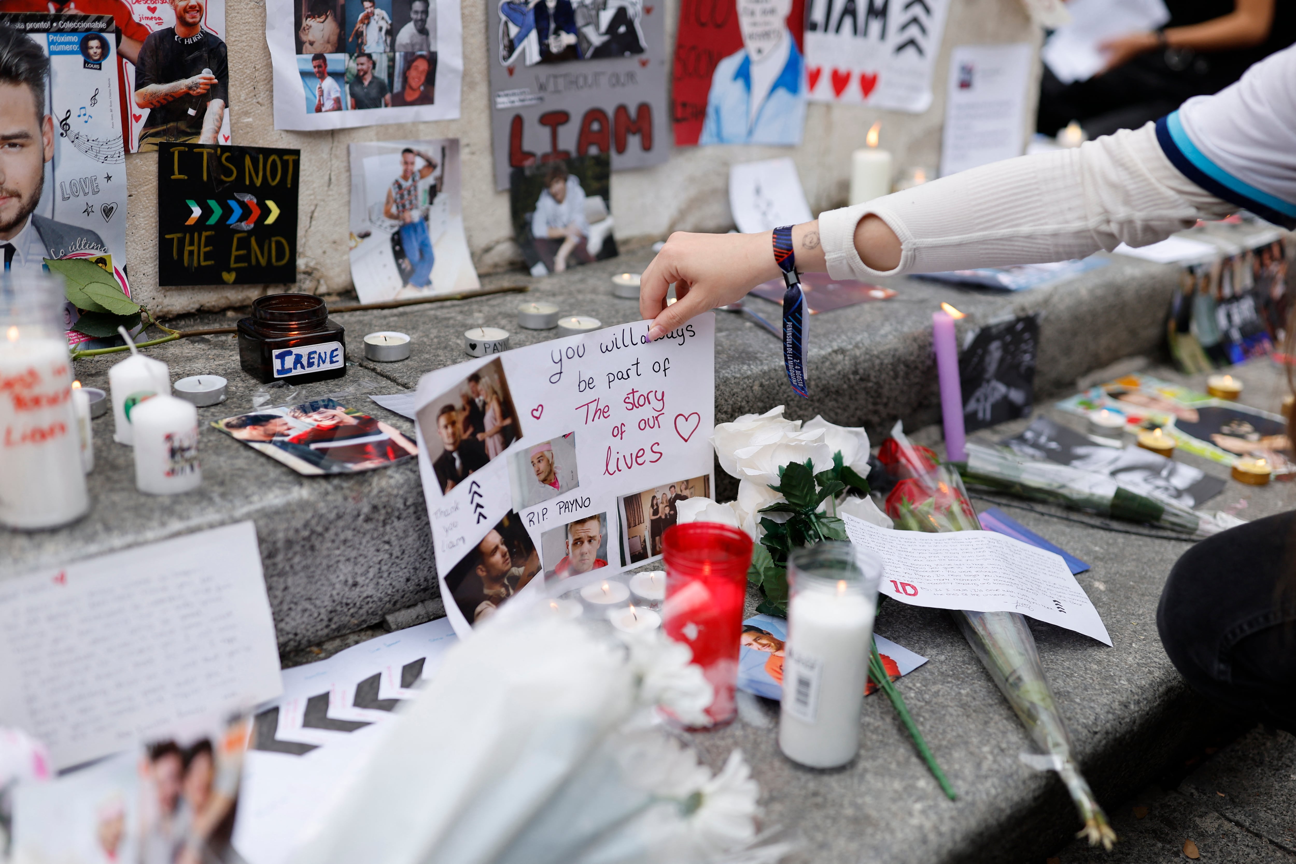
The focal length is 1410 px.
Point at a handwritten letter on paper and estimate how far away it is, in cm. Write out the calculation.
Location: (979, 575)
Edges: (846, 534), (1095, 609)
Apparent size = √((1095 - 846)² + (609 - 534)²) = 260 px
Actual size ≈ 22.3 cm
Depth = focal length × actual size / apparent size = 1410 × 22.3 / 260 = 120.9 cm
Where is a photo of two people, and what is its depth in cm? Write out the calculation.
Location: (322, 438)
Edges: (213, 425), (417, 448)
Apparent size = √((417 - 213)² + (448 - 425)²) = 205 px
Actual size ≈ 16.1 cm
Depth = focal length × actual size / apparent size = 1410 × 16.1 / 205 = 110.7 cm
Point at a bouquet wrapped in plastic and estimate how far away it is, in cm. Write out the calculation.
Location: (999, 630)
Edges: (898, 424), (1108, 847)
Apparent size = √((1108 - 898)² + (847 - 424)²) = 472 px
Actual size ≈ 37.5 cm
Depth = focal length × actual size / apparent size = 1410 × 37.5 / 472 = 112.0 cm
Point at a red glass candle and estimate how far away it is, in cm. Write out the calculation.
Location: (709, 600)
Edges: (699, 522), (719, 724)
Apparent size = √((719 - 699)² + (724 - 522)²) = 203 px
Actual size ≈ 14.8 cm
Depth = focal length × actual size / apparent size = 1410 × 14.8 / 203 = 102.8 cm
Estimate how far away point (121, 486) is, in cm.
100.8
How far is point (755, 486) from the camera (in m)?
1.22
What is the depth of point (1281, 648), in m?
1.05
